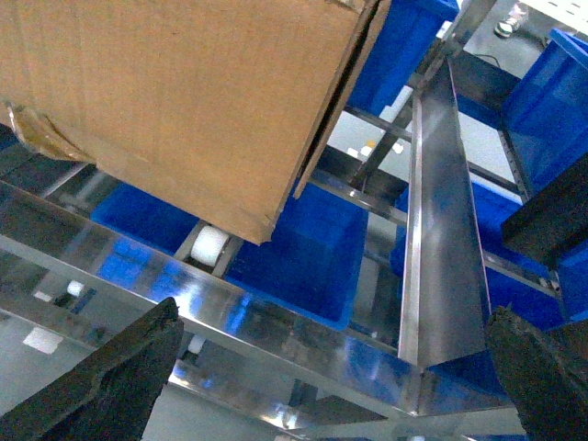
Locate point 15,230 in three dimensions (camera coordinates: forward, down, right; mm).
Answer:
(261, 2, -203)

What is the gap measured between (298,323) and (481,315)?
0.464ft

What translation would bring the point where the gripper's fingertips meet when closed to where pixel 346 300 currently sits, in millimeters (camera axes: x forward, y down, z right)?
(511, 101, 69)

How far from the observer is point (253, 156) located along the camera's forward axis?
239 millimetres

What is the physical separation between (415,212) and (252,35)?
0.369m

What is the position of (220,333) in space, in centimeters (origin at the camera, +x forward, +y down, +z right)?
(26.3, 7.6, -5.7)

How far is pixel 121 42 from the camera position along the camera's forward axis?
8.49 inches

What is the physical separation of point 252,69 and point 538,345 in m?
0.184

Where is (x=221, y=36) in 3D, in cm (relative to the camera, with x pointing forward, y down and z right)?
(19.6, -10.2, -4.2)

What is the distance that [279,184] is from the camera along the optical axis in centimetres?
24.7

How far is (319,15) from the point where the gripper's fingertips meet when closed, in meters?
0.146

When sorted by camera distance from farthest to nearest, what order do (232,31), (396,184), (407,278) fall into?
(396,184)
(407,278)
(232,31)

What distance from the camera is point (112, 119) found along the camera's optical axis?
0.841 ft

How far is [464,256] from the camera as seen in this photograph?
0.346 m

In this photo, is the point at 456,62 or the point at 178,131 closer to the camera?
the point at 178,131

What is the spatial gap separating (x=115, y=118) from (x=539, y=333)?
0.883ft

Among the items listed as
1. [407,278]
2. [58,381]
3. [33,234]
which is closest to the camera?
[58,381]

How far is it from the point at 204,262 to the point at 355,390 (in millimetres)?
156

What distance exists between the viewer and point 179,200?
0.955 feet

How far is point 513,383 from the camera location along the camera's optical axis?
0.088 m

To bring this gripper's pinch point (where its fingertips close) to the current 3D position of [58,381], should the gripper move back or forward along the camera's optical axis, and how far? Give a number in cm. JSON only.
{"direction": "back", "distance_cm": 3.3}

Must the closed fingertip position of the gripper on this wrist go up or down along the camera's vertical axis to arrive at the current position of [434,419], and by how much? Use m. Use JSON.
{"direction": "down", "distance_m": 0.126}

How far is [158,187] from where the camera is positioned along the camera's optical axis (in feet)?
0.945

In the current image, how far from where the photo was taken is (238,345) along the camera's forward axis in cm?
26.4

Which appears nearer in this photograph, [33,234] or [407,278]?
[33,234]

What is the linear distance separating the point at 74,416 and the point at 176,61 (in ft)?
0.658

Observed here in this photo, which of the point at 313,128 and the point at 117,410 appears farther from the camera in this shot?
the point at 313,128
